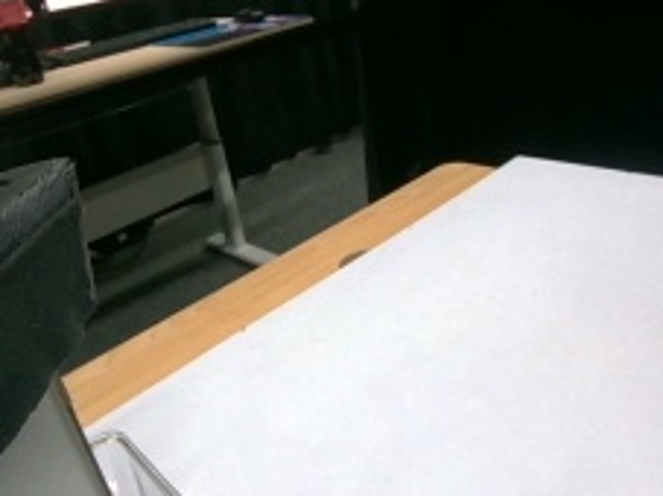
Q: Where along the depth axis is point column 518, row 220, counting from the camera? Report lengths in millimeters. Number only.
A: 582
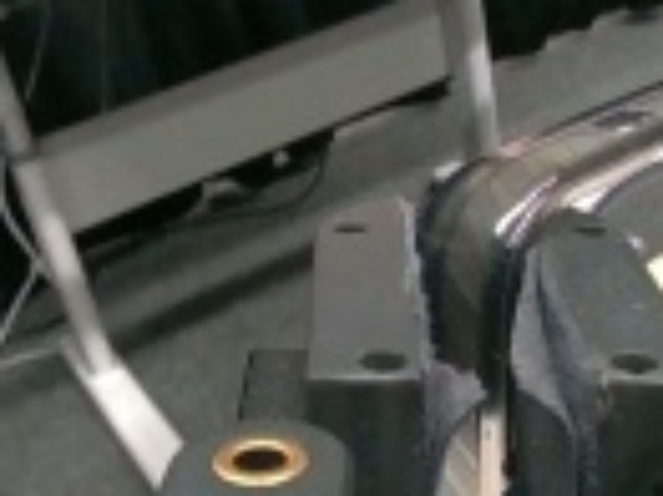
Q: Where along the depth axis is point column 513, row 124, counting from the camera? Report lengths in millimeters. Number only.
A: 2191
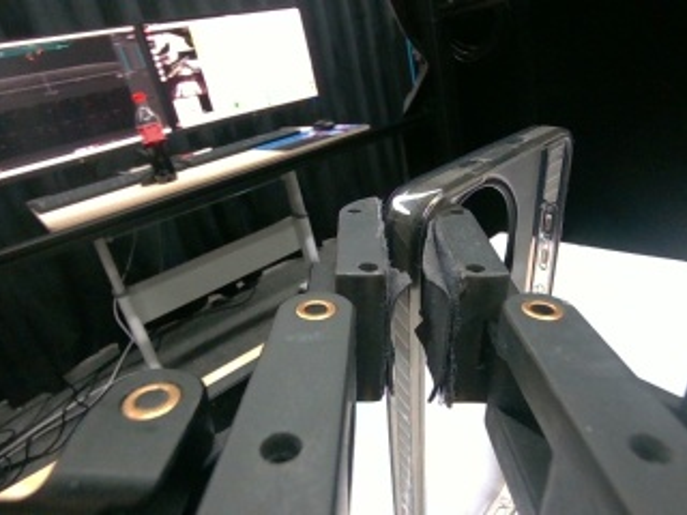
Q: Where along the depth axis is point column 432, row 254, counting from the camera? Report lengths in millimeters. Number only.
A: 94
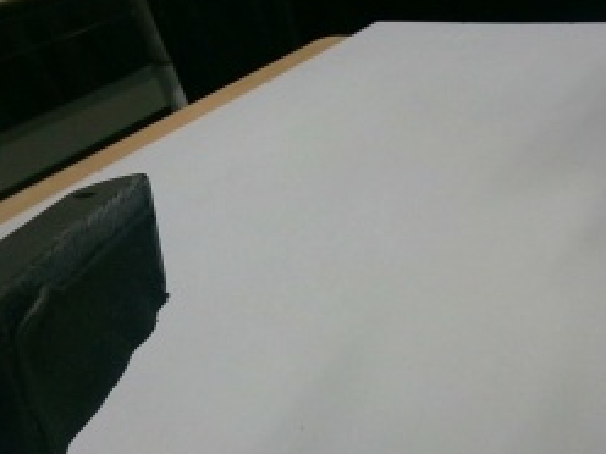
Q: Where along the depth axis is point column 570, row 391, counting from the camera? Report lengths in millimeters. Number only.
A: 186
